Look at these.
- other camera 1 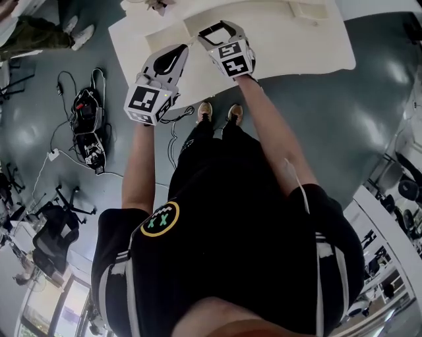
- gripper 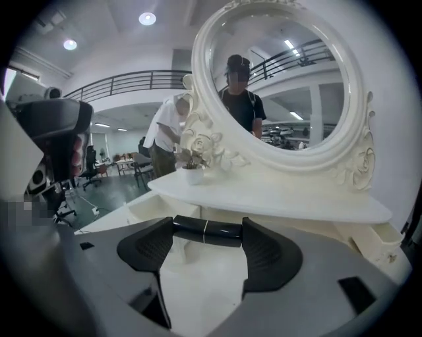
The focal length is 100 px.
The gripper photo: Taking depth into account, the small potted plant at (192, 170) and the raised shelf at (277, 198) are 8.0 in apart.
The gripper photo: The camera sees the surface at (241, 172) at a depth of 11.1 in.
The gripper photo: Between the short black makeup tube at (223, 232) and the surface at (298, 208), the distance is 6.4 in.
